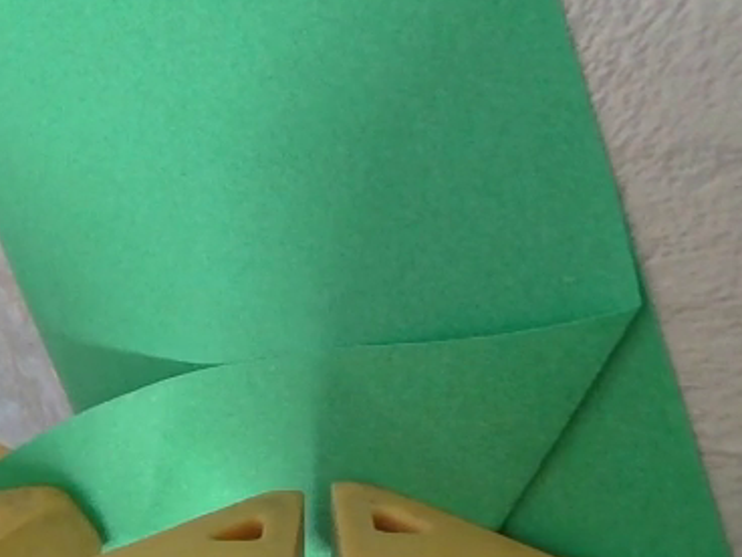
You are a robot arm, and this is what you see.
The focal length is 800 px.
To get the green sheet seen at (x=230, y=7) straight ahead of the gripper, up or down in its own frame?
Up.
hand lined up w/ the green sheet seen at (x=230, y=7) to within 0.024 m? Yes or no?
No.
